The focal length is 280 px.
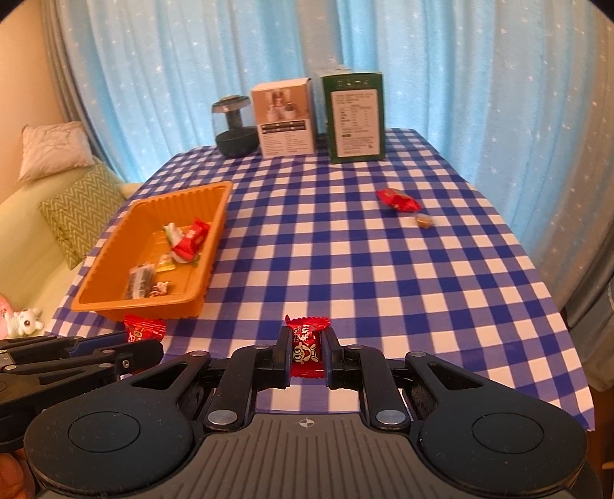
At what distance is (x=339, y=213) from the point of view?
0.474 m

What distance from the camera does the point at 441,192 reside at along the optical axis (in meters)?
0.487

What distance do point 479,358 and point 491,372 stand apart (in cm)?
2.1

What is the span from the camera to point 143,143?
117.0 centimetres

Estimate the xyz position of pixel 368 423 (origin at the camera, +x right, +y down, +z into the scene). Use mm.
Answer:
(14, 35, 57)

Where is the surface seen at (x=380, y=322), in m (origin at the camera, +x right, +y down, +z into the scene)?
(0.083, 0.063, 0.312)

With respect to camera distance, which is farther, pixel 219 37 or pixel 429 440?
pixel 219 37

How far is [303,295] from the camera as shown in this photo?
35.7 cm

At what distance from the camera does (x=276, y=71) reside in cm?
82.6

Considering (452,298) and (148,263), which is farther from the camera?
(148,263)

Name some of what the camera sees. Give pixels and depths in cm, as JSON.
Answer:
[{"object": "small brown sweet", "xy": [423, 220], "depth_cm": 41.8}, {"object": "loose red candy", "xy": [397, 200], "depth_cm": 44.2}]

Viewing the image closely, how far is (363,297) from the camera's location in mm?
342

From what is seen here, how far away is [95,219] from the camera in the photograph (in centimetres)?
105.6

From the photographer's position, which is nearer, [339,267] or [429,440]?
[429,440]

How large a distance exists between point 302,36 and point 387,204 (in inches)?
24.02

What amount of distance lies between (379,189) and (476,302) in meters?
0.284

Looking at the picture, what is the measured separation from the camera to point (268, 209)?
508 millimetres

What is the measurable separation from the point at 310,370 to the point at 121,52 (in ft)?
4.880
